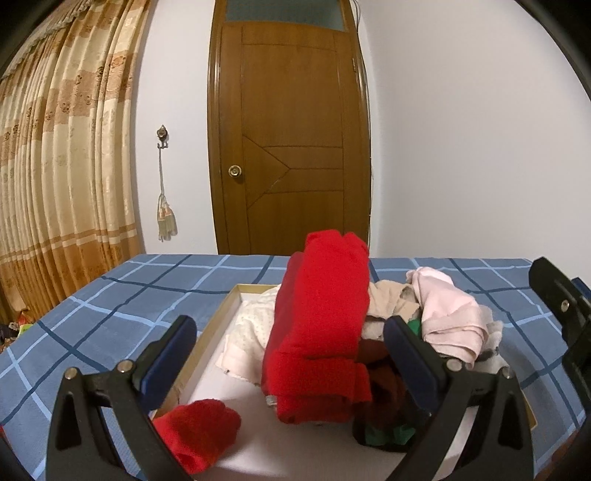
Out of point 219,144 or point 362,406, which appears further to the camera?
point 219,144

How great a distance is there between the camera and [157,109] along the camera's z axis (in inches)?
32.55

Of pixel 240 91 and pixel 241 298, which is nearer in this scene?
pixel 241 298

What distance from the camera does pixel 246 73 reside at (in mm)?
855

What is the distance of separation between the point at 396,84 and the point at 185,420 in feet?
4.370

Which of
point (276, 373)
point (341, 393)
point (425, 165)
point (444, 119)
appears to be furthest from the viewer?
point (425, 165)

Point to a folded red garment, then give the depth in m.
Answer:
(318, 329), 0.132 m

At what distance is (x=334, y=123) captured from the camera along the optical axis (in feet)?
3.385

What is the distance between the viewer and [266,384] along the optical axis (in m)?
0.136

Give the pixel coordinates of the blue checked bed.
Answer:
(111, 296)

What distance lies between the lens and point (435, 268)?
15.06 inches

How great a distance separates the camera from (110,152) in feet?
2.363

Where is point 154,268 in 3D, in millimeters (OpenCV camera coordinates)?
(-296, 34, 435)

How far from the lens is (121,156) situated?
797 millimetres

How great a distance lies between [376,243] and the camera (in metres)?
1.302

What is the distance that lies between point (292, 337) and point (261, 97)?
1146 mm

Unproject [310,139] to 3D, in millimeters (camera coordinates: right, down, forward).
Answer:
(107, -576, 1040)

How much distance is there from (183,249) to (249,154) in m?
0.589

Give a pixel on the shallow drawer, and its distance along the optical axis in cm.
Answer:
(222,315), 24.8 cm

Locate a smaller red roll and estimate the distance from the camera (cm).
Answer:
(200, 429), 9.0 cm

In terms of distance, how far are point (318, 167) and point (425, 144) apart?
0.552 m
